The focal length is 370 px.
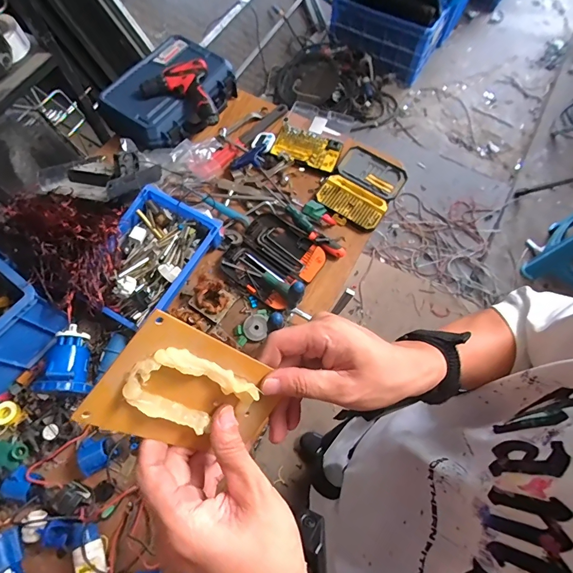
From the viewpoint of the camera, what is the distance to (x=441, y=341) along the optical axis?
1.030 ft

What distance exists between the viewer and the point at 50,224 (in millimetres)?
749

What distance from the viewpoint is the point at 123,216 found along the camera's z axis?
0.871 metres

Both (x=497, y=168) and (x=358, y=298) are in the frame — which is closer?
(x=358, y=298)

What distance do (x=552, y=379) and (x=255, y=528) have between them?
0.251 m

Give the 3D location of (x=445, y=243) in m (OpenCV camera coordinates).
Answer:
(0.833, -0.225, 1.924)

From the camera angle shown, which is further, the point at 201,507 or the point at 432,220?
the point at 432,220

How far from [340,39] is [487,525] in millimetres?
2865

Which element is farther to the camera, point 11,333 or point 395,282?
point 395,282

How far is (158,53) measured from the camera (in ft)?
3.681

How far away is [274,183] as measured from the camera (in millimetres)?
1032

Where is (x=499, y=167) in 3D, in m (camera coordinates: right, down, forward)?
(1.341, -0.749, 2.308)

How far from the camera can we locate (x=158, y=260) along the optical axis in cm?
85.6

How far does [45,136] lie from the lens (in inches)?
53.05

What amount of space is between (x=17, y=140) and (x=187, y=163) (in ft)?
2.170

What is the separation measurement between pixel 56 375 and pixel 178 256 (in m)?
0.344

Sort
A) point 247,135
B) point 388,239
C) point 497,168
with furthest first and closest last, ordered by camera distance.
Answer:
point 497,168
point 388,239
point 247,135

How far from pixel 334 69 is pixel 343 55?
13.7 centimetres

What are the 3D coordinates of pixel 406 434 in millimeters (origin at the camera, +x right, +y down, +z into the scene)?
(132, 163, 404)

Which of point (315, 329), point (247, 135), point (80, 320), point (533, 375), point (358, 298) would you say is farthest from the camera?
point (358, 298)

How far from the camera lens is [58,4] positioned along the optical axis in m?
1.612

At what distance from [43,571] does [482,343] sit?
0.878 m

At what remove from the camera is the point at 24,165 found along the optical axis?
4.111 feet
